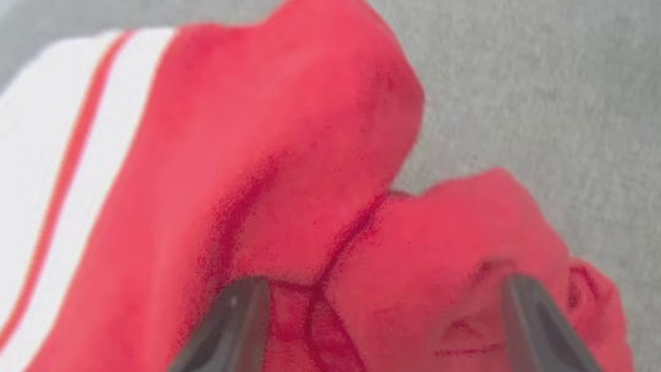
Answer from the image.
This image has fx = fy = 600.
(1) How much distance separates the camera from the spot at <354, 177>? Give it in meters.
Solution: Close to 0.106 meters.
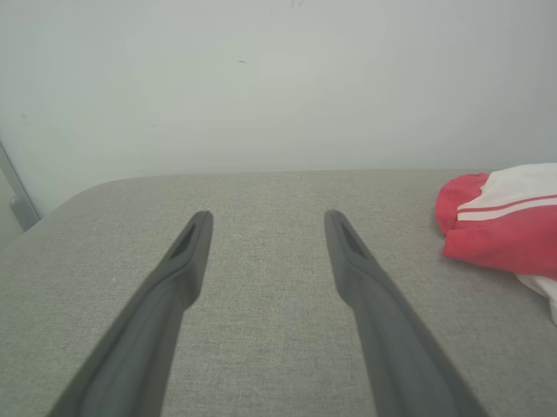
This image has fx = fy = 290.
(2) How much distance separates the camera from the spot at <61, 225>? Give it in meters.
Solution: Close to 0.377 meters.
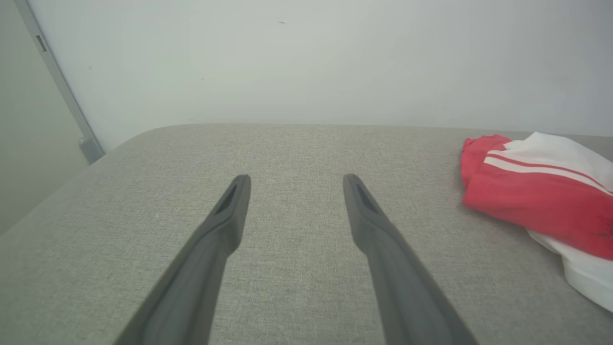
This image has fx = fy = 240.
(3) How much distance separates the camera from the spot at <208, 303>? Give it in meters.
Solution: Close to 0.063 meters.
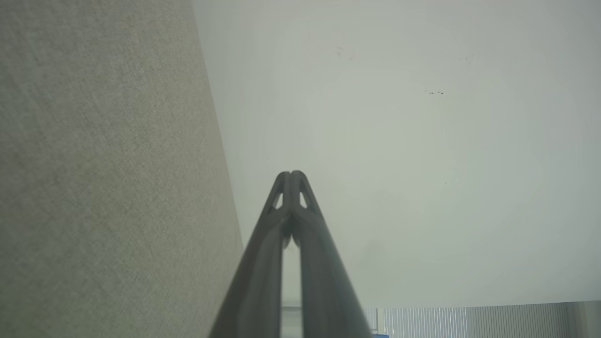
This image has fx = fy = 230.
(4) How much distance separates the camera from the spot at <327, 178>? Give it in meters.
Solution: Close to 0.643 meters.
